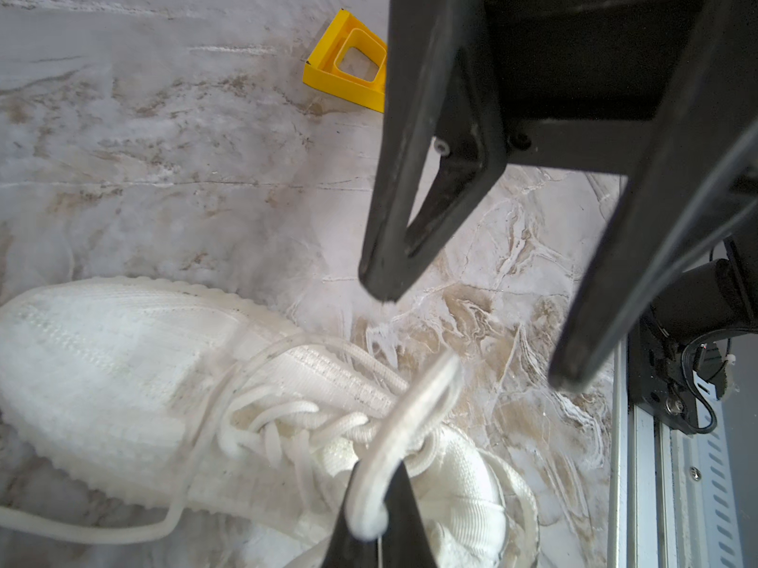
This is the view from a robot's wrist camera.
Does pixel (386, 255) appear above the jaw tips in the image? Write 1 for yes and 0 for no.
1
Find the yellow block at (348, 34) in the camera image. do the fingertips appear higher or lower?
lower
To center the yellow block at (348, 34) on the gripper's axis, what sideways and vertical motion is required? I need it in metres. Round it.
left: 0.03 metres, then up: 0.16 metres
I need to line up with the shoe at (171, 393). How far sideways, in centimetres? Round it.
left: 8 centimetres
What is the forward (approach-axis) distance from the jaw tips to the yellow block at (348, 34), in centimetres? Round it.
approx. 31 centimetres
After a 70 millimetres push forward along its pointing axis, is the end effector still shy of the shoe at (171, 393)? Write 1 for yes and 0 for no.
0
